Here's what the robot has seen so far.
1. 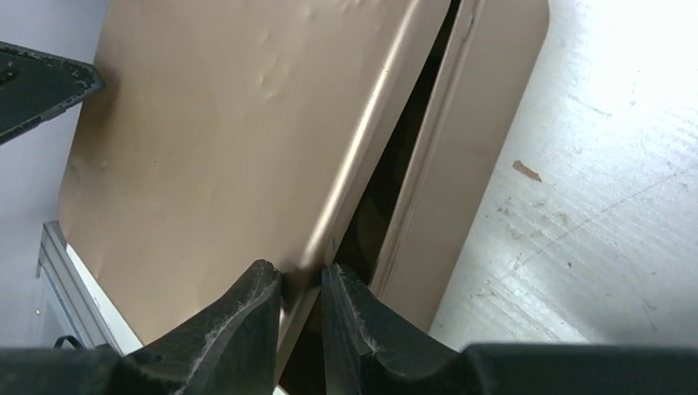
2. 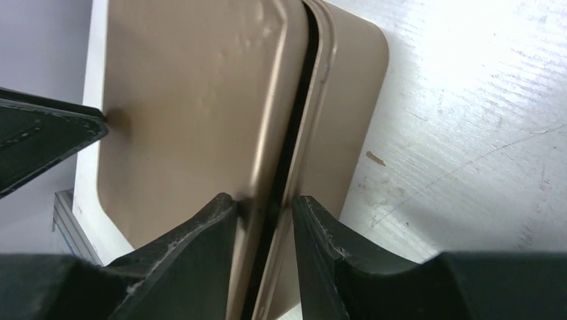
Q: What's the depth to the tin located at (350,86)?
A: 14.8 centimetres
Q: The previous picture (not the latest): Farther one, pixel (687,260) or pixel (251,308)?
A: pixel (687,260)
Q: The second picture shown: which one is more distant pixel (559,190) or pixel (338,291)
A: pixel (559,190)
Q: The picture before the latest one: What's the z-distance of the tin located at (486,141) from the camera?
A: 17.7 centimetres
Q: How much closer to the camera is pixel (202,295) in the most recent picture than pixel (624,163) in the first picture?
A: 8.7 centimetres
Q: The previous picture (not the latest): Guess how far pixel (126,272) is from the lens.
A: 21.1 centimetres
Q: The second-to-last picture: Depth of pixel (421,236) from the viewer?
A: 16.9 centimetres
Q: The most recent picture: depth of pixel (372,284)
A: 4.5 centimetres
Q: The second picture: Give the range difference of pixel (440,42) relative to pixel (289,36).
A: 3.2 centimetres
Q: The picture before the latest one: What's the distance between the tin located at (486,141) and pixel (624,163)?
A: 4.5 centimetres
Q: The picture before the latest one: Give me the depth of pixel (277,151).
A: 15.2 centimetres
